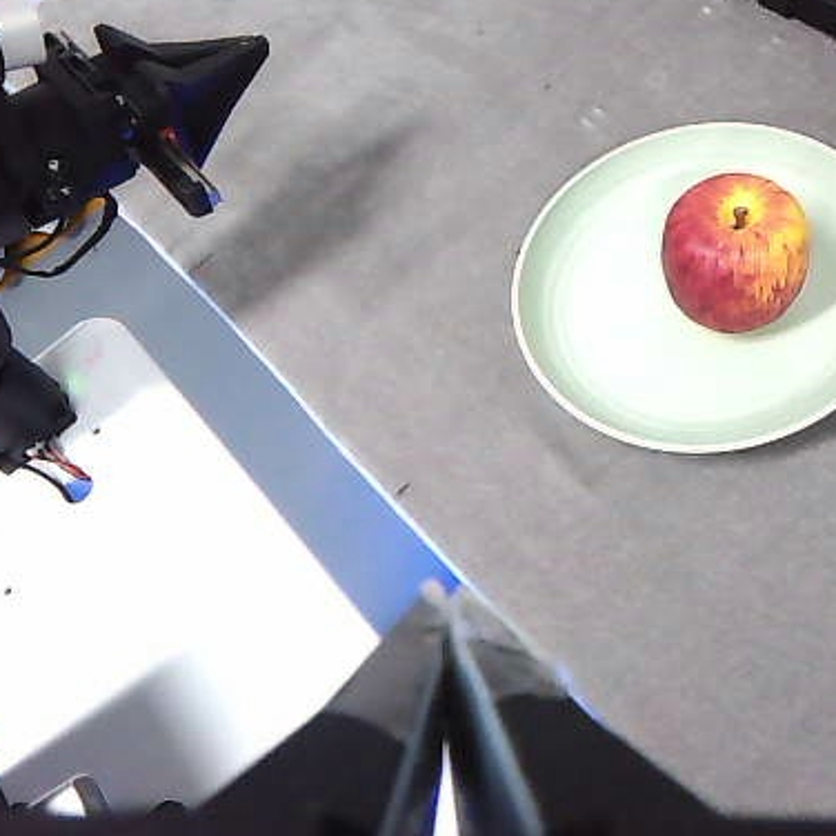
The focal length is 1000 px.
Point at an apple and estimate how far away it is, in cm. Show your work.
Location: (737, 254)
Edges: (735, 172), (735, 332)
Apparent size = 332 - 172 = 160 px
True size ≈ 7.8 cm
Depth = focal length * true size / apparent size = 1000 * 7.8 / 160 = 48.8 cm
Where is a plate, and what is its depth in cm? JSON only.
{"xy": [610, 352], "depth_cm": 54.0}
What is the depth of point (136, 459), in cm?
59.0
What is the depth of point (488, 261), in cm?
58.8
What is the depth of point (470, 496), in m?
0.527
